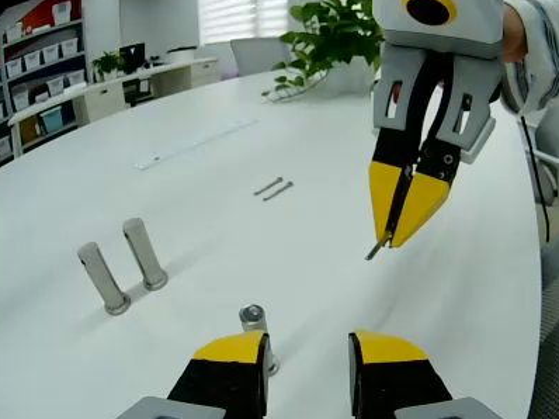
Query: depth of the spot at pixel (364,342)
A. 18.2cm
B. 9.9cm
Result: B
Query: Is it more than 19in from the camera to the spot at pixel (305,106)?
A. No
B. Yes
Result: B
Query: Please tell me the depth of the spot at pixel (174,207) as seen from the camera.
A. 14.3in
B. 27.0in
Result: A
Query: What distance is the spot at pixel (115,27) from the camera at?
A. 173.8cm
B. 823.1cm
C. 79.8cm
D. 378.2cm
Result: D
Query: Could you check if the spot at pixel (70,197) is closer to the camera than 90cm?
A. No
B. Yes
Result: B
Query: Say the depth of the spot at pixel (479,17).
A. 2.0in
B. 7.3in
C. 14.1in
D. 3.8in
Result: D
